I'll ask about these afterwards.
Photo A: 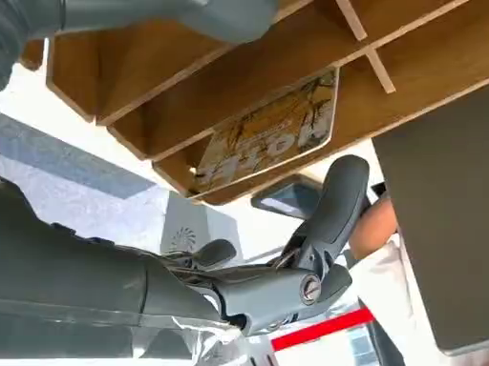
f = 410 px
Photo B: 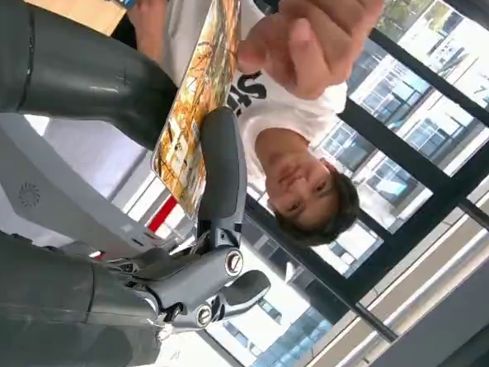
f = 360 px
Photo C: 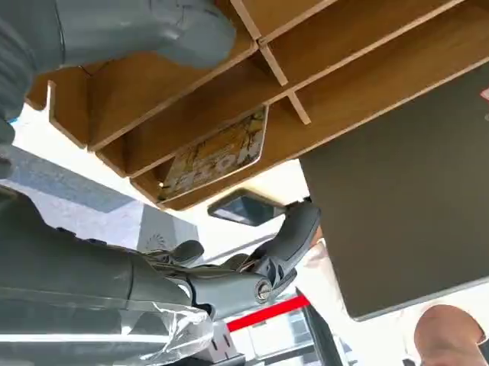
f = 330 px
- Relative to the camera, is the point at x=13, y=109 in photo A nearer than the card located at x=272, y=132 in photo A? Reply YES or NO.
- NO
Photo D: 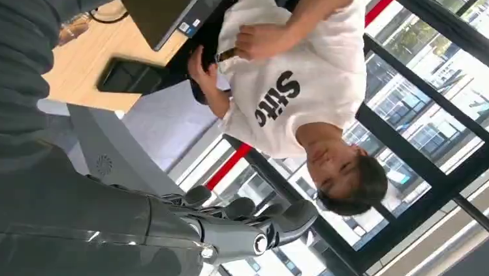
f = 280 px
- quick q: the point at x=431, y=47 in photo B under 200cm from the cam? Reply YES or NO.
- NO
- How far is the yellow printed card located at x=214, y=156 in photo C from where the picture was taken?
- 15.1cm
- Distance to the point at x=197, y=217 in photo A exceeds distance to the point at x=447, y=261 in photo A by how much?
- 109.6cm
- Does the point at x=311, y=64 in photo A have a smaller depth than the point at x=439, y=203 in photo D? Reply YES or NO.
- YES
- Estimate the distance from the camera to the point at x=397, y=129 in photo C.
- 29.1cm
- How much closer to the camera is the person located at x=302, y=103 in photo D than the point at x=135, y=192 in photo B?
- 255.9cm
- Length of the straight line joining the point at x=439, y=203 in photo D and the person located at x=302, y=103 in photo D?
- 298.9cm
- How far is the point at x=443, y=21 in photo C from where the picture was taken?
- 16.0cm
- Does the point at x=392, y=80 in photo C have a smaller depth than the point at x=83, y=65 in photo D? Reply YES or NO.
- YES
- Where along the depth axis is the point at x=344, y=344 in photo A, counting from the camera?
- 350.6cm
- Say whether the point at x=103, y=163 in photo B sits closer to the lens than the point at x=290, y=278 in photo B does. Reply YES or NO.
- YES
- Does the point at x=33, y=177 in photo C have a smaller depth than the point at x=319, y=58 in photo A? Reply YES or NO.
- NO
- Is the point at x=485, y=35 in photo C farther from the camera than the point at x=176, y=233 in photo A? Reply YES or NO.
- NO
